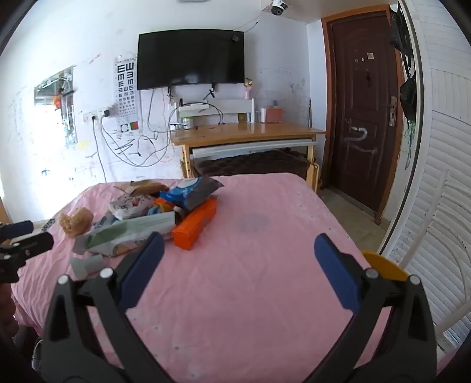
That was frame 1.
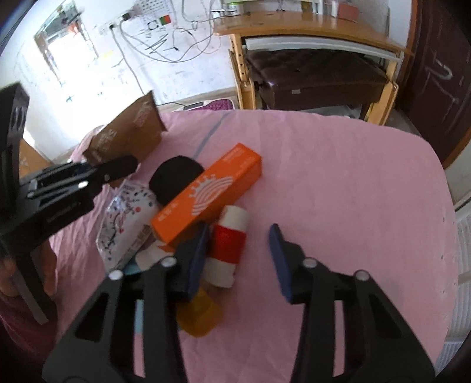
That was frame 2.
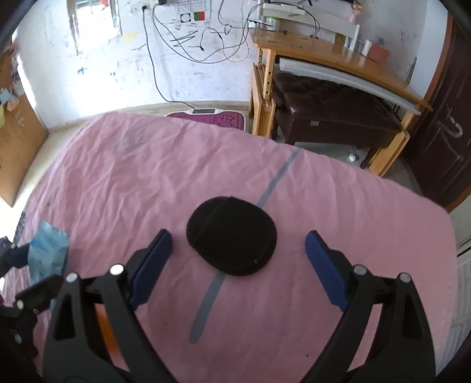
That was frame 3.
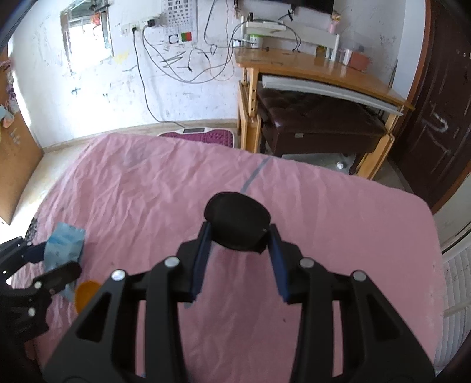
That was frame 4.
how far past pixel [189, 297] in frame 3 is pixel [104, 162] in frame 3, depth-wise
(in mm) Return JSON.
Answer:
{"result_mm": 52}
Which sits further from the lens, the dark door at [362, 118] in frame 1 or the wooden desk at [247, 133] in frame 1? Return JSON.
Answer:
{"result": "dark door"}
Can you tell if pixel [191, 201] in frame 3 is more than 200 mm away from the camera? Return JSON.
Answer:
{"result": false}
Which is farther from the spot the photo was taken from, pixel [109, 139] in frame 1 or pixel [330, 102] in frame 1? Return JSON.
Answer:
{"result": "pixel [330, 102] in frame 1"}
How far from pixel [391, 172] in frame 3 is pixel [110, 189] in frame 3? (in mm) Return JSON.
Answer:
{"result_mm": 1828}
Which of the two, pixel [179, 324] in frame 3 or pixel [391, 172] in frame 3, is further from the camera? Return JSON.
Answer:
{"result": "pixel [391, 172] in frame 3"}
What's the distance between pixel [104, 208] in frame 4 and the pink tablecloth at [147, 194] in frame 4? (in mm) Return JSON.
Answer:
{"result_mm": 54}
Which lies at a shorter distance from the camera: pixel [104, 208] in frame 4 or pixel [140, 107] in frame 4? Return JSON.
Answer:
{"result": "pixel [104, 208] in frame 4"}
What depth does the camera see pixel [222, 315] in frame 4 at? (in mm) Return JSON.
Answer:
{"result_mm": 107}
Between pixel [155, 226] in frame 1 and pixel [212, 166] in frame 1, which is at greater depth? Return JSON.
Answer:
{"result": "pixel [212, 166] in frame 1"}
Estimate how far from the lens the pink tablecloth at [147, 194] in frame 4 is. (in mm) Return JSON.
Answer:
{"result_mm": 173}
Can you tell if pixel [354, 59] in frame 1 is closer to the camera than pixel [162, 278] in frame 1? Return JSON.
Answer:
{"result": false}
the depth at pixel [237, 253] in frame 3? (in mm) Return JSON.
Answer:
{"result_mm": 104}
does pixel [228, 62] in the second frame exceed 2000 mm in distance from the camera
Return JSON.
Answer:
{"result": false}
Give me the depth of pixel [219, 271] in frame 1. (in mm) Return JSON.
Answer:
{"result_mm": 181}
